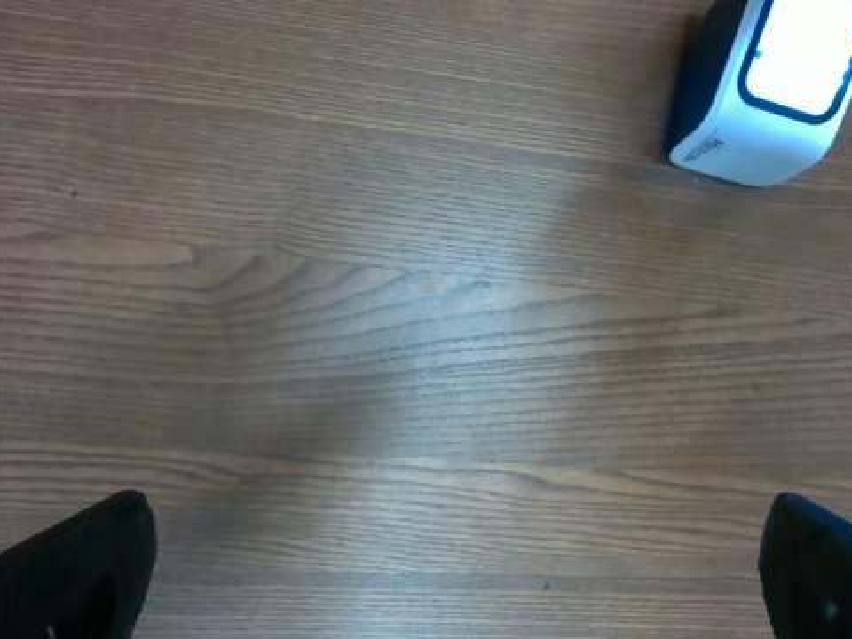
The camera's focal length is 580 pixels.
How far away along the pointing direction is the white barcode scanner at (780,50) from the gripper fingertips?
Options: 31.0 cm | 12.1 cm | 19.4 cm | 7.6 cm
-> 31.0 cm
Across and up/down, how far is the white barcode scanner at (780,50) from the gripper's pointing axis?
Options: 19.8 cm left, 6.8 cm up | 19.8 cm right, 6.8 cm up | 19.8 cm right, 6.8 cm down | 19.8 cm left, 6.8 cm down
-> 19.8 cm right, 6.8 cm up
